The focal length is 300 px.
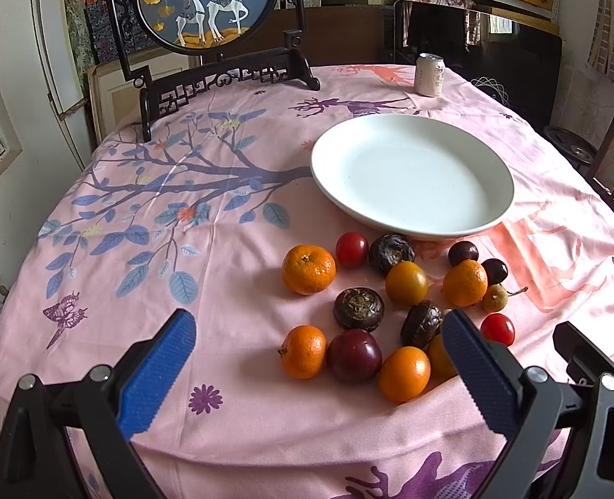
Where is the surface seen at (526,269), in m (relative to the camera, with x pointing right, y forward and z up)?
(0.229, 0.256, -0.026)

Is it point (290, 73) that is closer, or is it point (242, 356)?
point (242, 356)

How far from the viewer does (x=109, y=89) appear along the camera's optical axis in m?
1.096

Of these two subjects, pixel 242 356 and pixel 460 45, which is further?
pixel 460 45

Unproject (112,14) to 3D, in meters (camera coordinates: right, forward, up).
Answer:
(-0.376, 0.345, 0.428)

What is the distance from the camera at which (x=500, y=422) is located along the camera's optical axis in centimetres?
6.1

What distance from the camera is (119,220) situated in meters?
0.350

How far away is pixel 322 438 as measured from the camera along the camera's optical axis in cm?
15.8

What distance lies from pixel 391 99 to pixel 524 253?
42.0cm

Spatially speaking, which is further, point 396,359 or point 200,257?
point 200,257

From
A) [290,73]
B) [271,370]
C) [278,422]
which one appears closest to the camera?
[278,422]

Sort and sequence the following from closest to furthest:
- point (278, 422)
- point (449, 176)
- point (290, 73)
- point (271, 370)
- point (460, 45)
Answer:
point (278, 422)
point (271, 370)
point (449, 176)
point (290, 73)
point (460, 45)

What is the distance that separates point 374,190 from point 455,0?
1470mm

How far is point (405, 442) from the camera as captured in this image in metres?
0.151

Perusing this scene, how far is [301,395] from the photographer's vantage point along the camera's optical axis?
203 mm

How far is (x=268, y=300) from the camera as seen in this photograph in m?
0.262

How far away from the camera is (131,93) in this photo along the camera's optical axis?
3.711 feet

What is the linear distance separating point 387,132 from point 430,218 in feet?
0.582

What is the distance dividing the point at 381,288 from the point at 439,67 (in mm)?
528

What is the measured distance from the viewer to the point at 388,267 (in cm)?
25.9

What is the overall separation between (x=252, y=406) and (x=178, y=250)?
7.27 inches

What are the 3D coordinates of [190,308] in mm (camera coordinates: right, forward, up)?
(-106, 258, -55)

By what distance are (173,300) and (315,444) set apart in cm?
18.3
